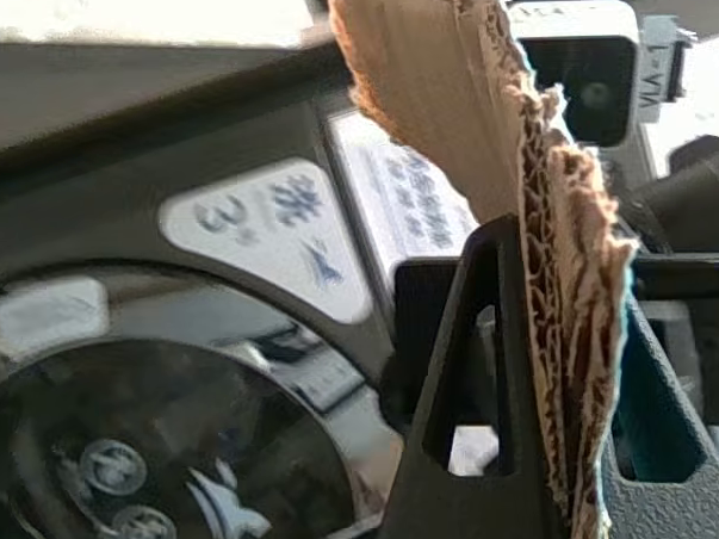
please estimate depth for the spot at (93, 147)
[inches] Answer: The depth is 29.0 inches.
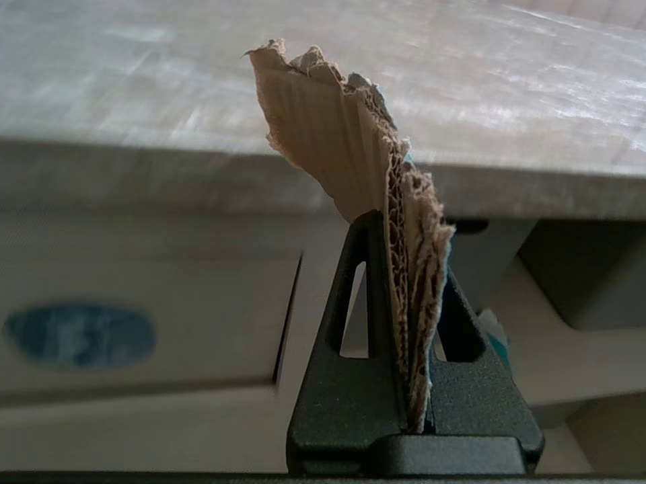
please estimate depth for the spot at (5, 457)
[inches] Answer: The depth is 14.9 inches.
